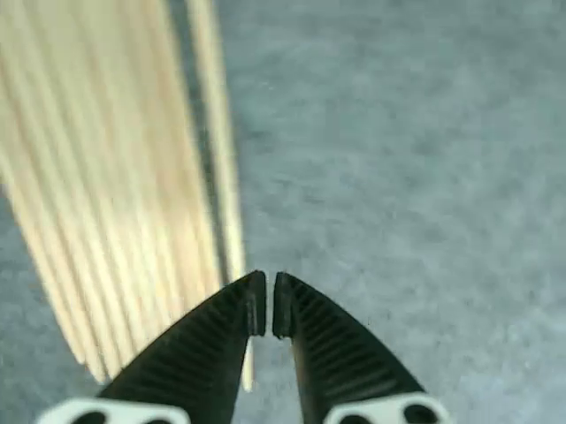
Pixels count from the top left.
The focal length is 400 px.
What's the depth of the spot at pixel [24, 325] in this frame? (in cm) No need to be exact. 17
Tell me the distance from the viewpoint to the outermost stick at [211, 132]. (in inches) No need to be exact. 6
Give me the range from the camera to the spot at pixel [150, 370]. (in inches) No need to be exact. 3
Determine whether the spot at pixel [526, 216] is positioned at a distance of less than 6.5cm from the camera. No.
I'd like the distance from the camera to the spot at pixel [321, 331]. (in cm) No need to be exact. 10
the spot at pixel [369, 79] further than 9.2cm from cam Yes.
